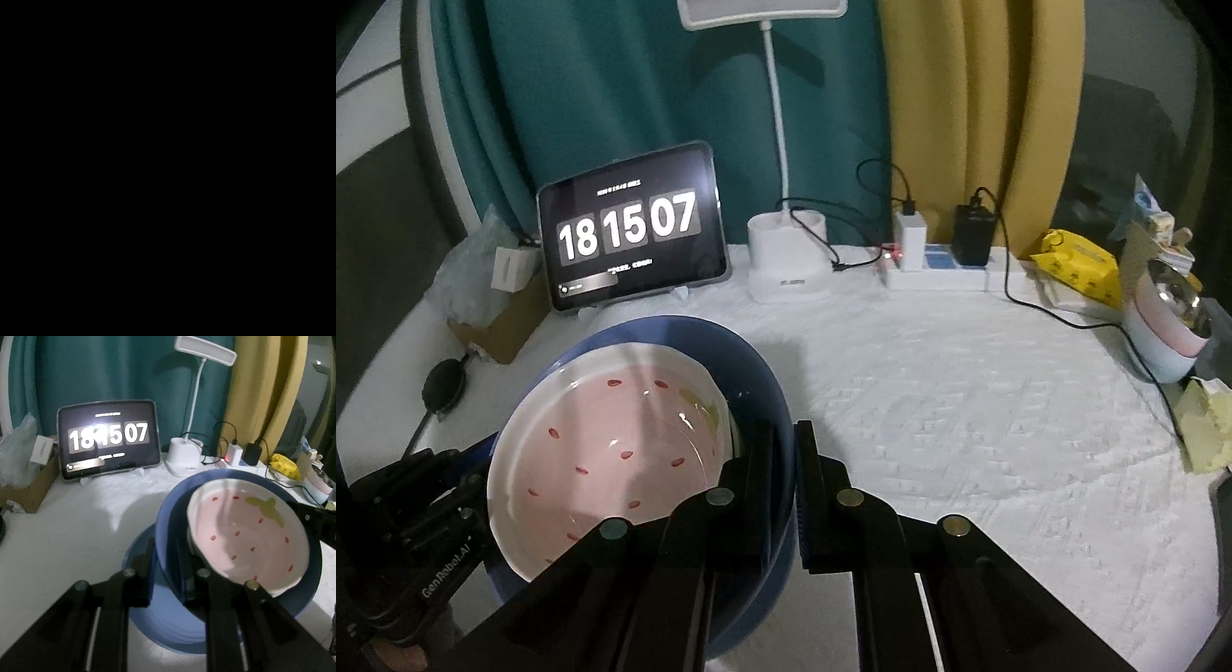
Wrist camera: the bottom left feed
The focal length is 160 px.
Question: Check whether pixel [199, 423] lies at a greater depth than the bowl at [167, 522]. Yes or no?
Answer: Yes.

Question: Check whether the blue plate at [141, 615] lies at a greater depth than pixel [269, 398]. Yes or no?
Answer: No.

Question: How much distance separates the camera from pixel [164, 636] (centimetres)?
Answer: 12.3 centimetres.

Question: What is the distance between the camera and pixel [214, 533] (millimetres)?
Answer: 163 millimetres.

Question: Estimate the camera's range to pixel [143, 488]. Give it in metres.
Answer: 0.335 metres.

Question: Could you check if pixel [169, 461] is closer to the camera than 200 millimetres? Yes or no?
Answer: No.

